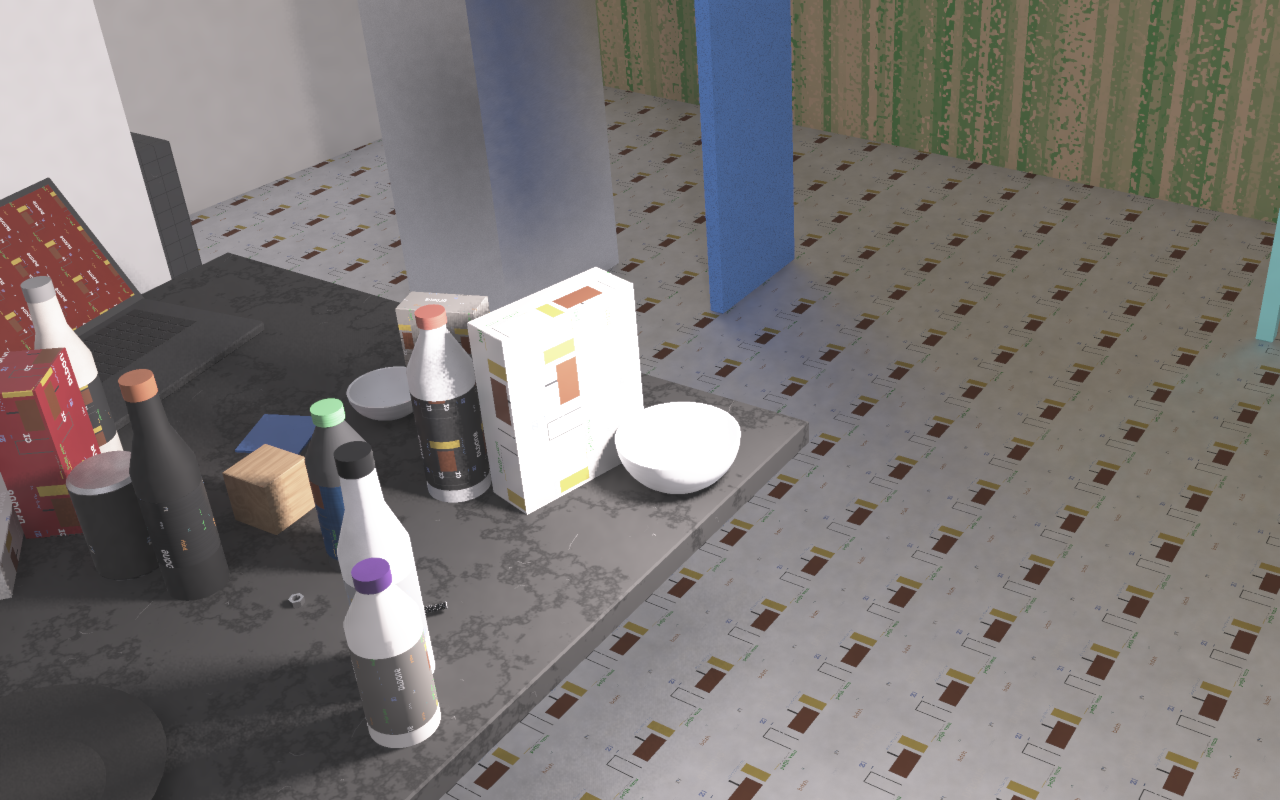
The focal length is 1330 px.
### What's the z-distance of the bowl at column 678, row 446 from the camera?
4.7 feet

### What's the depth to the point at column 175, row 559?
4.1 feet

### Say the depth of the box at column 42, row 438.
4.4 feet

